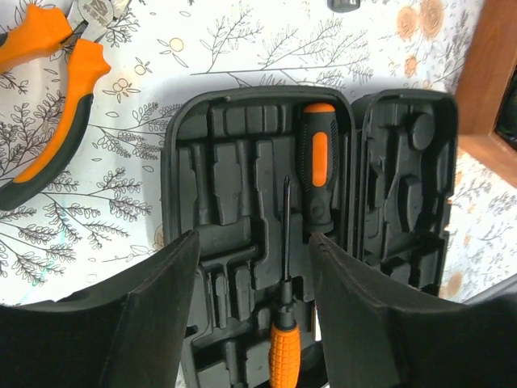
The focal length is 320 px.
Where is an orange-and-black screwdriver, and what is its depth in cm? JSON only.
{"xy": [318, 145], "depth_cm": 21.9}
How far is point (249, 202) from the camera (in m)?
0.212
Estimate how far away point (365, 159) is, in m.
0.248
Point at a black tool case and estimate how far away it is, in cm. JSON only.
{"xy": [229, 159], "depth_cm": 19.3}
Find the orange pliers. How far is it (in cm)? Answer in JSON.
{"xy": [45, 28], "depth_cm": 14.1}
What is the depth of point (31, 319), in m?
0.044
